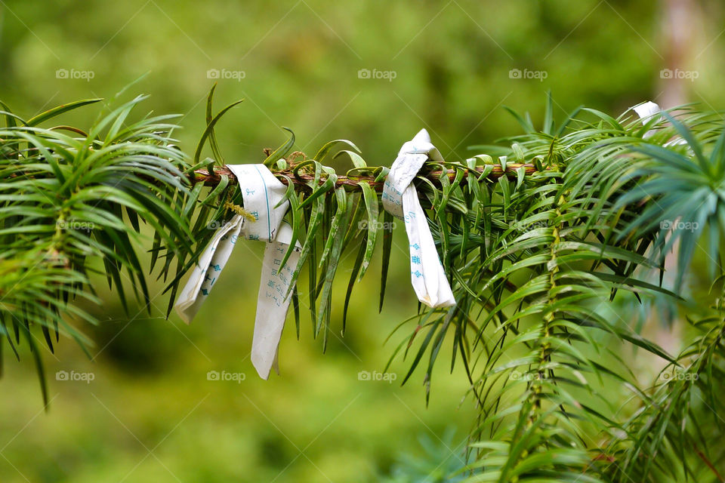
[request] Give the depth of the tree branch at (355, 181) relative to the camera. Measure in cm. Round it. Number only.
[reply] 37
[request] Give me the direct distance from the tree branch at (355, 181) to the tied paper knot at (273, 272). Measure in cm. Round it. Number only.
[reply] 6
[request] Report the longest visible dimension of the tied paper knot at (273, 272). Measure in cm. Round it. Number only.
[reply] 10
